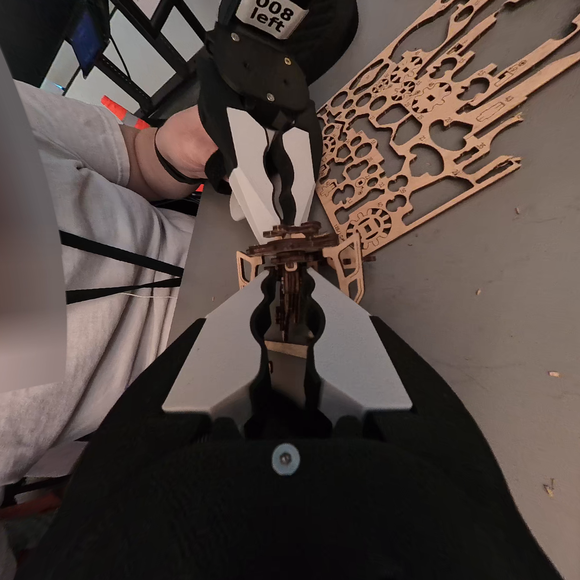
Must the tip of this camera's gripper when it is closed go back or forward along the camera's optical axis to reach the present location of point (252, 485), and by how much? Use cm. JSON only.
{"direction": "back", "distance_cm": 10.7}

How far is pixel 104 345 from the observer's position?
9.93 inches

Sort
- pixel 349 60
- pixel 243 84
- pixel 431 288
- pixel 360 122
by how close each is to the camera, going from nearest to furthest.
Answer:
1. pixel 431 288
2. pixel 243 84
3. pixel 360 122
4. pixel 349 60

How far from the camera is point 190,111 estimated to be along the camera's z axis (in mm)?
220

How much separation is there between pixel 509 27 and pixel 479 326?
0.191 meters

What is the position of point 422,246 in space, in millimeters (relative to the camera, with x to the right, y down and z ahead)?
(79, -26, 144)

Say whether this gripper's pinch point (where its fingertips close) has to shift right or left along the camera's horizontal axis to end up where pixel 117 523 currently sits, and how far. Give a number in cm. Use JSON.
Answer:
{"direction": "left", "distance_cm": 2.8}

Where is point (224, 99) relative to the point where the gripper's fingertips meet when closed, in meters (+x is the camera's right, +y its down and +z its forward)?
(-0.040, -0.109, 0.002)

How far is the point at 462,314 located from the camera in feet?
0.406

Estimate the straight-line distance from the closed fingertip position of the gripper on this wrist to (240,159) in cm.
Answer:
7.5

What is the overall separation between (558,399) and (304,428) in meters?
0.114

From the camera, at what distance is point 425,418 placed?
0.200 feet

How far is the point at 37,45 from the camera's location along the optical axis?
1290 mm

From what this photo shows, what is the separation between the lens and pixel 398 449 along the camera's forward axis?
0.170ft

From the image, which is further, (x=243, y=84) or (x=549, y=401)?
(x=243, y=84)

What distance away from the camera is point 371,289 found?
154 mm

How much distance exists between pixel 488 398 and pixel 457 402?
65 mm

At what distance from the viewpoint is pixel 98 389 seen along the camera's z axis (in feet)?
0.851

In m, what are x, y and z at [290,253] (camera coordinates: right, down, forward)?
(0.000, -0.020, 0.133)

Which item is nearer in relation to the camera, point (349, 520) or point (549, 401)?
point (349, 520)

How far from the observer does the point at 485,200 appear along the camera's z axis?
132mm

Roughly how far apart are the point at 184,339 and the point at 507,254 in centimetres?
15.3

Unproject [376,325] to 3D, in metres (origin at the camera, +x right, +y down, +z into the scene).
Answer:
(0.032, 0.013, 0.091)

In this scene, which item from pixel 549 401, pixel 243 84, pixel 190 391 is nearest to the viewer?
pixel 190 391

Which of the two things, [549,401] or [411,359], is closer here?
[411,359]

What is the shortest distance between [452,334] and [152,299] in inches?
12.45

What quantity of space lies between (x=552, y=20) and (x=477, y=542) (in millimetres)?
250
